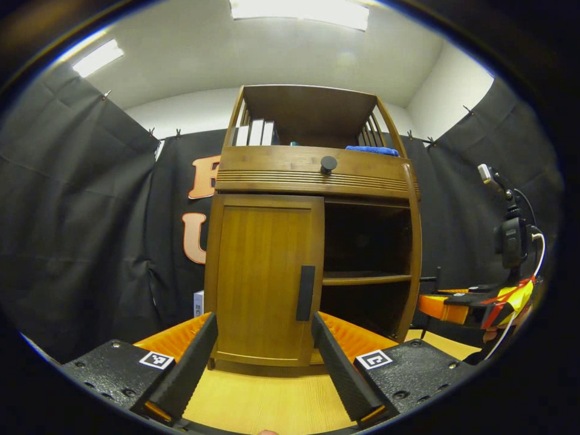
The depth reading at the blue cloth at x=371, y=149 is 0.528 m.
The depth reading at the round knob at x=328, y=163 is 0.435 m.
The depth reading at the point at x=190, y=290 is 0.906 m.
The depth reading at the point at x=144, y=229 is 0.866 m.
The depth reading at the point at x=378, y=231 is 0.692 m.
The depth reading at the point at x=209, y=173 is 1.009 m.
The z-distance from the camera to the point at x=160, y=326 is 0.766 m.
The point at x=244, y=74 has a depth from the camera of 1.568 m.
